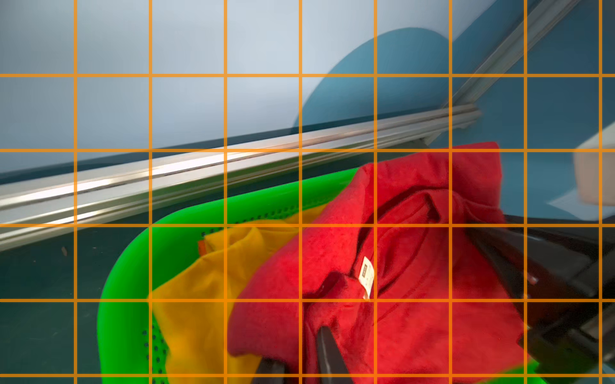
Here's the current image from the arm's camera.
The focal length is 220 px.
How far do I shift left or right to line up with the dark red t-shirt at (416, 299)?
right by 4 in
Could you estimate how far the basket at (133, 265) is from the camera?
approximately 6 in
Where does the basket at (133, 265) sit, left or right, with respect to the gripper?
left
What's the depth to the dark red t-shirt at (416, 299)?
approximately 7 in
